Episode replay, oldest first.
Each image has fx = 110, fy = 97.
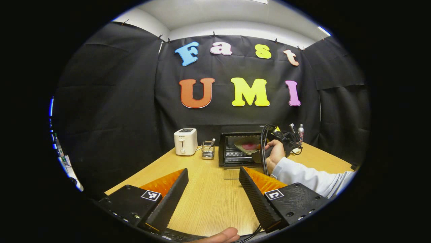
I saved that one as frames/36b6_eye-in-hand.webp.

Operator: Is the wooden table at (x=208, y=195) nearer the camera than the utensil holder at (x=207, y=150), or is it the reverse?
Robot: The wooden table.
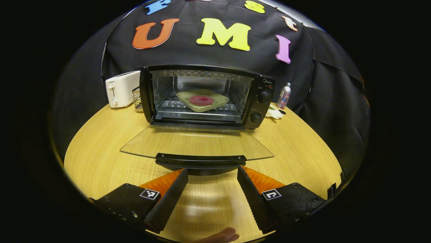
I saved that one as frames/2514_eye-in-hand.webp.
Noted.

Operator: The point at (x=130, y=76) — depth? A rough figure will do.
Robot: Around 32 centimetres.
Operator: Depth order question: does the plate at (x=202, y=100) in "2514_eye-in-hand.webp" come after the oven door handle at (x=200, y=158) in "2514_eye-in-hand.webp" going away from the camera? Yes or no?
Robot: Yes.
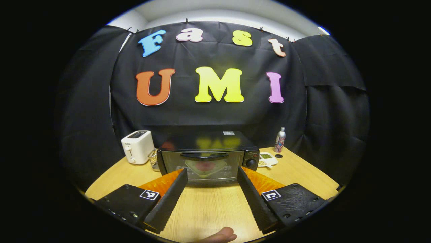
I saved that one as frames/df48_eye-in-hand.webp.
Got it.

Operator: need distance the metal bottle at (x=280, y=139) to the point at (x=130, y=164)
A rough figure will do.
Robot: Around 81 centimetres.
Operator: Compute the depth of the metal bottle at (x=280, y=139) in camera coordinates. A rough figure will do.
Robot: Around 55 centimetres.
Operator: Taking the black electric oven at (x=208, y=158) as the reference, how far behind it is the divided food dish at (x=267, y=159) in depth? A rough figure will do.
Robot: Around 18 centimetres.
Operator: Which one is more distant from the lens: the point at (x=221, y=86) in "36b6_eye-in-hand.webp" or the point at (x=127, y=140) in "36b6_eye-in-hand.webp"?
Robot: The point at (x=221, y=86) in "36b6_eye-in-hand.webp".
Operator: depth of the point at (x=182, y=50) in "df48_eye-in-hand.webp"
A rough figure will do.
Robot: Around 52 centimetres.
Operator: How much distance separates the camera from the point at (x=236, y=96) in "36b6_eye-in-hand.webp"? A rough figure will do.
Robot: Around 83 centimetres.
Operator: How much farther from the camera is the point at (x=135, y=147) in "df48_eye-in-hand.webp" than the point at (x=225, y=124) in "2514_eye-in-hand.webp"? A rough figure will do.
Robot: 10 centimetres.
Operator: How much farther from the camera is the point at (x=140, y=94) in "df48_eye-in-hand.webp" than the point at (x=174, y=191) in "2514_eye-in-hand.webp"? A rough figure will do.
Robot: 47 centimetres.
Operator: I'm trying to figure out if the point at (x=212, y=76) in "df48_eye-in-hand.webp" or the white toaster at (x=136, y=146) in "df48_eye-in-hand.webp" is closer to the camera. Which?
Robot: The white toaster at (x=136, y=146) in "df48_eye-in-hand.webp".
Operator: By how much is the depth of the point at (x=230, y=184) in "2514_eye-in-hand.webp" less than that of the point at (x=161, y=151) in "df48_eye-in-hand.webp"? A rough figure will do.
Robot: 11 centimetres.
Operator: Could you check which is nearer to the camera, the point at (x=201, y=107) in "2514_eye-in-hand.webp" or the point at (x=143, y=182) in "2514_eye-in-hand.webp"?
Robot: The point at (x=143, y=182) in "2514_eye-in-hand.webp".
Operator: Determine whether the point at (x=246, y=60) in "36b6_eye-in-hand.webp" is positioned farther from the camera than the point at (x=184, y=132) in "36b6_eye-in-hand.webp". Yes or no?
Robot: Yes.
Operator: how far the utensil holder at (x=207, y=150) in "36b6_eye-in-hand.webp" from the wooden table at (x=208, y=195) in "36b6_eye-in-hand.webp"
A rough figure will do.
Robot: Around 33 centimetres.
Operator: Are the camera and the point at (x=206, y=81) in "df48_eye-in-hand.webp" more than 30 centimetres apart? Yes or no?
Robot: Yes.
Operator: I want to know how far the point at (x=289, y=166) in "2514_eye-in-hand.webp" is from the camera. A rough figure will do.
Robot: Around 20 centimetres.
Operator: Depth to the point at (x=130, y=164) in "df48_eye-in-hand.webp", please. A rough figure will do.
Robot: Around 36 centimetres.
